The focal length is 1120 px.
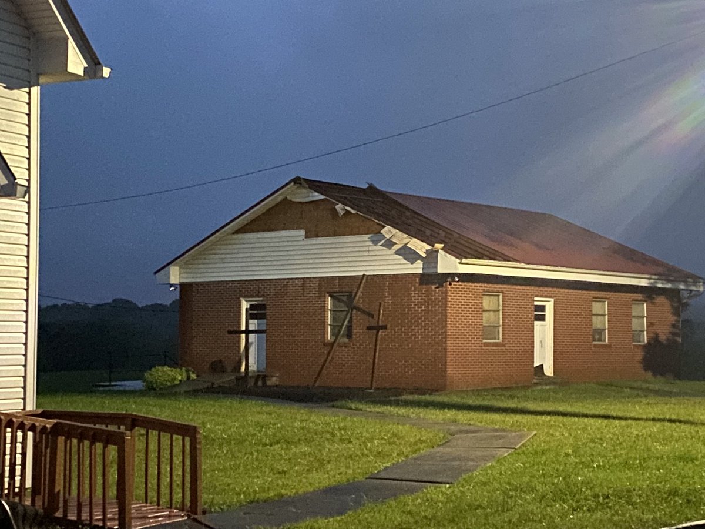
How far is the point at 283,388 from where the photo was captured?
2903cm

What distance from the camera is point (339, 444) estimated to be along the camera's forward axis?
1580 centimetres

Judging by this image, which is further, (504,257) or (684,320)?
(684,320)

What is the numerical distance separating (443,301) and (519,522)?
17.1 meters

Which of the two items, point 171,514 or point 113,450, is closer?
point 171,514

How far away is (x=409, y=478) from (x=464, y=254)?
46.2 feet

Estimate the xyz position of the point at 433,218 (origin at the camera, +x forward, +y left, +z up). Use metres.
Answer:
(30.42, -2.20, 1.25)

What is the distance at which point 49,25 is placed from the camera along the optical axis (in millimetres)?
12070

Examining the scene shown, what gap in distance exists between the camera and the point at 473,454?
14375 mm

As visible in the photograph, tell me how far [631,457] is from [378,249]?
15.3 m

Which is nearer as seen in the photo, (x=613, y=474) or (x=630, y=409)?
(x=613, y=474)

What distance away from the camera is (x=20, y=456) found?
11141mm

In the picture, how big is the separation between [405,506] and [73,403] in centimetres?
1357

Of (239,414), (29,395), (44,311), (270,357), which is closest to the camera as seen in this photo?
(29,395)

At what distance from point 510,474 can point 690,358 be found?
34.1m

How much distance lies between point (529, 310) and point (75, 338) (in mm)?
28722

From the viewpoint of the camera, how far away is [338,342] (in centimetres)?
2914

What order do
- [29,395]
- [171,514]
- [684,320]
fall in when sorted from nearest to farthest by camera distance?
[171,514]
[29,395]
[684,320]

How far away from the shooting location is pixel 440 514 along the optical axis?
10.5 meters

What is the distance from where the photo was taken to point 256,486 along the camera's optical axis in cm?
1244

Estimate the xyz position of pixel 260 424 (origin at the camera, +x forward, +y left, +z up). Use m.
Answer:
(18.27, 1.49, -2.60)

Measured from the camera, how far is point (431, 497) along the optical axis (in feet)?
37.2

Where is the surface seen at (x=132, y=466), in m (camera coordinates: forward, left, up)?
(9.29, 1.82, -1.67)
